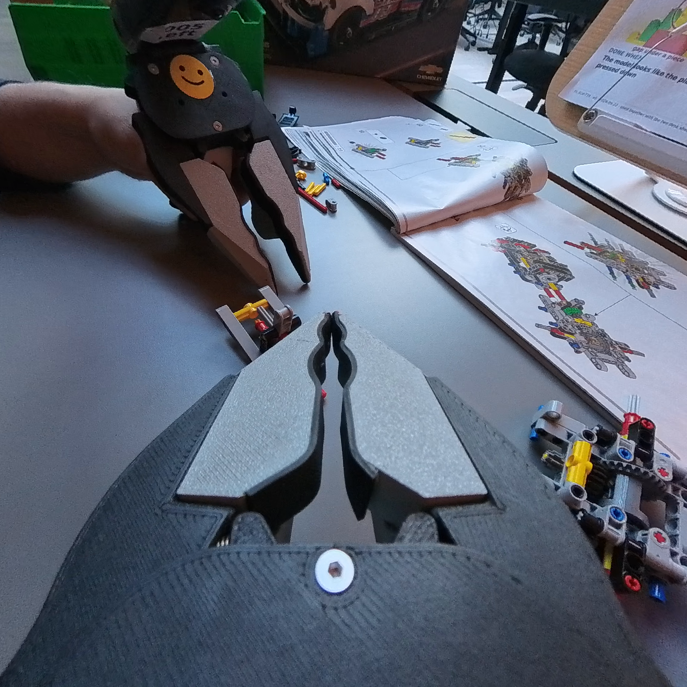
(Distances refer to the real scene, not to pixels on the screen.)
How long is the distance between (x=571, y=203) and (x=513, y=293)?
200 mm

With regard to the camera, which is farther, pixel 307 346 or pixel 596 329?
pixel 596 329

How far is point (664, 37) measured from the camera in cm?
30.9

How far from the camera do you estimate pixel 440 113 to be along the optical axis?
0.56 m

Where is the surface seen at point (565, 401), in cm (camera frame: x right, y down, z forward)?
(14.0, 3.6, 21.2)

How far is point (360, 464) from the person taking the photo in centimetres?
7.1

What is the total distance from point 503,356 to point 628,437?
0.08 m

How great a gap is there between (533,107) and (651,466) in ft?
8.36

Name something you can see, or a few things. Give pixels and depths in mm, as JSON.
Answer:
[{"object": "larger grey assembly", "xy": [618, 497], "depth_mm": 155}, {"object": "green bin", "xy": [70, 45], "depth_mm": 378}, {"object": "picture box", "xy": [365, 20], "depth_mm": 580}]

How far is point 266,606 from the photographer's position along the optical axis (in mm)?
45

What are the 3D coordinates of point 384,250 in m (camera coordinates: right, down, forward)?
(0.036, -0.083, 0.295)

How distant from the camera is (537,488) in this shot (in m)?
0.07

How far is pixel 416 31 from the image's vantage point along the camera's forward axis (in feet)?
1.91

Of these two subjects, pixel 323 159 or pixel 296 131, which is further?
pixel 296 131

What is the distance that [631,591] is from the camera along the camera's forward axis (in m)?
0.13

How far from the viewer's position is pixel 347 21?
1.918 feet

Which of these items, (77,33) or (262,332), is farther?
(77,33)

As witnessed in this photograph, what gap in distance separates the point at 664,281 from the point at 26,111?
0.55 m
